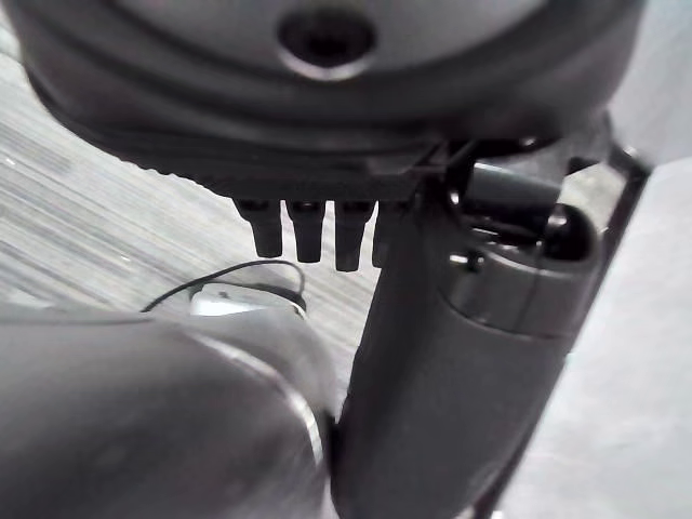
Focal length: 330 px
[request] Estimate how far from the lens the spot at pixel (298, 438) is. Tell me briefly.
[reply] 7.9 cm or so.
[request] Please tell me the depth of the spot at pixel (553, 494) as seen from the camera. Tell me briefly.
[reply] It's roughly 61.4 cm from the lens.
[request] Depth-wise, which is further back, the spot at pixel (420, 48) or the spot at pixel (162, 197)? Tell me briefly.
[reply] The spot at pixel (162, 197) is deeper.
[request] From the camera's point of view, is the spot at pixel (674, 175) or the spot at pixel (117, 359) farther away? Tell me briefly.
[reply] Farther: the spot at pixel (674, 175)
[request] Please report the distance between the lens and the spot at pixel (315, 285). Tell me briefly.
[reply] Roughly 62.6 cm.
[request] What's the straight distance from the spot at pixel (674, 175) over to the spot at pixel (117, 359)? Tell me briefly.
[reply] Around 103.1 cm, point to point.
